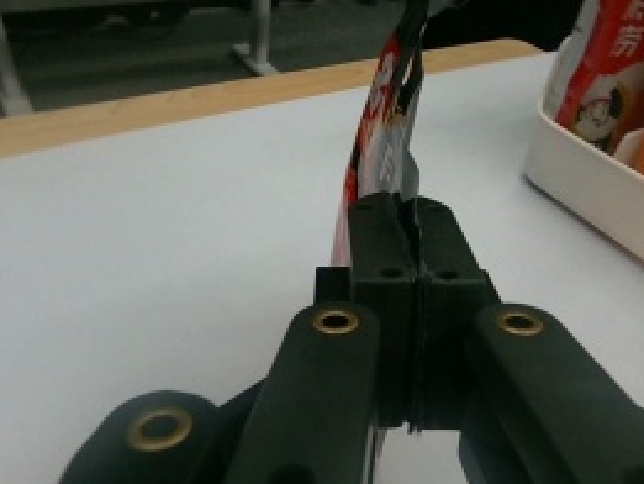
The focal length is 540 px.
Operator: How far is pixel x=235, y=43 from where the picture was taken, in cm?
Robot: 202.8 centimetres
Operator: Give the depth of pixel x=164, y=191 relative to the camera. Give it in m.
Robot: 0.307 metres
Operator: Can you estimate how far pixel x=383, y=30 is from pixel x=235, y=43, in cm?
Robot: 66.7 centimetres
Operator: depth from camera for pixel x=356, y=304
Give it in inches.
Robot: 3.4 inches
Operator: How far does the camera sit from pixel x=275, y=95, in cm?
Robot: 43.0 centimetres
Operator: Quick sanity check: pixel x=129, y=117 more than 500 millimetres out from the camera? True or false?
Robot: False
